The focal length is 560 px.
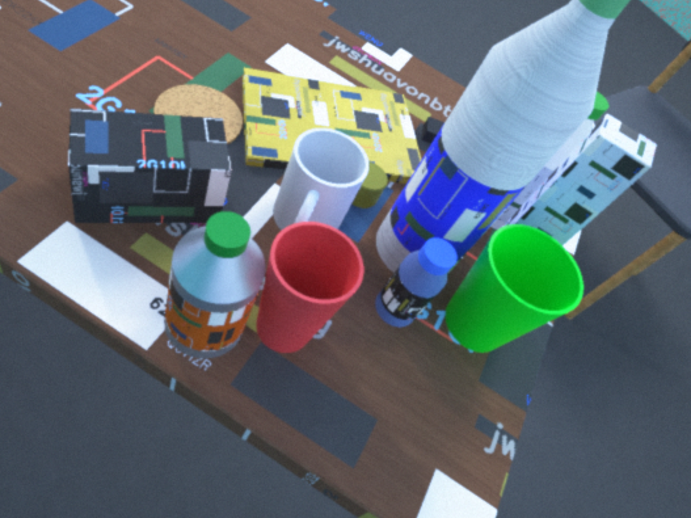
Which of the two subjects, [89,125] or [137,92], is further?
[137,92]

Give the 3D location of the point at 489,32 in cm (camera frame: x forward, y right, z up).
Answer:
(250.6, 64.6, 101.7)

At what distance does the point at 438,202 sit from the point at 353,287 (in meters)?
0.129

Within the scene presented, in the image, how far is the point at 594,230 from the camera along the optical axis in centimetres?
196.9

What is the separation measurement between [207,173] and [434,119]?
34.7cm

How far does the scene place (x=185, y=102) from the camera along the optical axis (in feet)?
1.998

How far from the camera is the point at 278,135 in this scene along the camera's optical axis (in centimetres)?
61.4

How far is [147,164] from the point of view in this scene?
45.5cm

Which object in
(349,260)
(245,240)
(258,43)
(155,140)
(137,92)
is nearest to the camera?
(245,240)

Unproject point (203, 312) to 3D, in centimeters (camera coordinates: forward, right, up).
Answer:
(39.8, -10.2, -3.9)

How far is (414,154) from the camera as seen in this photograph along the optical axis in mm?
670

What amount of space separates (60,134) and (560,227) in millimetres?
492

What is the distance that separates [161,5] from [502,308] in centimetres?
55.7

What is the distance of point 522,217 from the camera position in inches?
21.58

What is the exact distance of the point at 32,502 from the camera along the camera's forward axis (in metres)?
1.017

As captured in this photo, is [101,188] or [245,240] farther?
[101,188]

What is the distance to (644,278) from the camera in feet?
6.271
